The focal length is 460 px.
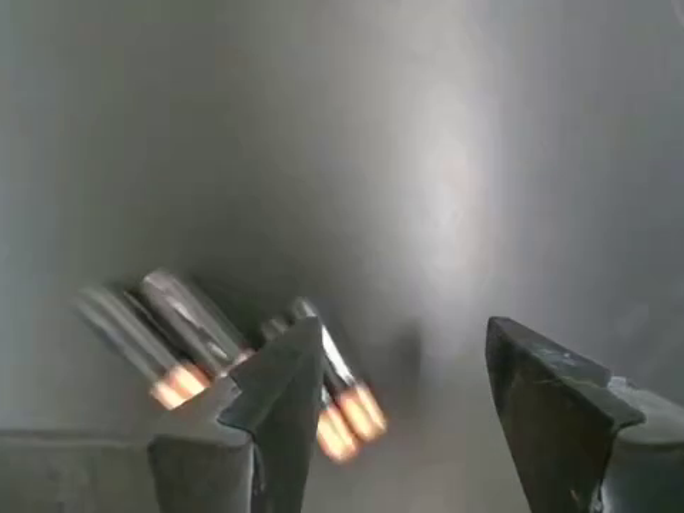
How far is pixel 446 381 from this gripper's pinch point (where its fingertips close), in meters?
0.051

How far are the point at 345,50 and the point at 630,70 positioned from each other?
100 mm

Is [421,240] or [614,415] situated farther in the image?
[421,240]

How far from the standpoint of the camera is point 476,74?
6.15 inches

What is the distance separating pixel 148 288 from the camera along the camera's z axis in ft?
0.470

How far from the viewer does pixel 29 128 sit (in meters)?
0.150

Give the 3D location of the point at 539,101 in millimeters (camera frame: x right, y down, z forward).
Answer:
(68, -53, 157)

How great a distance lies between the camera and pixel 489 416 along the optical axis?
151mm

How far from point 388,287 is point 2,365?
123 millimetres

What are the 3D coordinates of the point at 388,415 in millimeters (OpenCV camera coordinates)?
(15, 51, 149)

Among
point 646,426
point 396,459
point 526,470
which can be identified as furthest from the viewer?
point 396,459

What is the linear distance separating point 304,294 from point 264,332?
0.058 feet

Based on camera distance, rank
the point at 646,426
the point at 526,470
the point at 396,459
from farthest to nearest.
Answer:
the point at 396,459 > the point at 526,470 > the point at 646,426

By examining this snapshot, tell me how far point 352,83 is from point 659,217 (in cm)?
11.5

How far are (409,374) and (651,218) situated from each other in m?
0.100

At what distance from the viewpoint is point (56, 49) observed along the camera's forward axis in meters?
0.152

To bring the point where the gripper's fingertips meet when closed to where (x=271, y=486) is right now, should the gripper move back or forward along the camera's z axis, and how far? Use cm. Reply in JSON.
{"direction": "back", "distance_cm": 4.1}

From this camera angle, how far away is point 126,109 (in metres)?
0.152

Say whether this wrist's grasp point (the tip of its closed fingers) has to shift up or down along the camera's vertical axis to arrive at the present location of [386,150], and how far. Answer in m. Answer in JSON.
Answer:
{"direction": "up", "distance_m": 0.054}

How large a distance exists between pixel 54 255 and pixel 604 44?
0.648 ft

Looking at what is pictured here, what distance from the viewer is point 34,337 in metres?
0.147

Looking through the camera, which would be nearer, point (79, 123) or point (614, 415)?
point (614, 415)

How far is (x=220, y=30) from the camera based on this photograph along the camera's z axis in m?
0.154

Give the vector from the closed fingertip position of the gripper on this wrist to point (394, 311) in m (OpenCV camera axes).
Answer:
(0.003, -0.001, 0.042)

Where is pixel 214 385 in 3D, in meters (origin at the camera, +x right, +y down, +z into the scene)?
(-0.020, 0.020, 0.073)

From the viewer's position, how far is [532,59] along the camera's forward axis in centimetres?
15.7
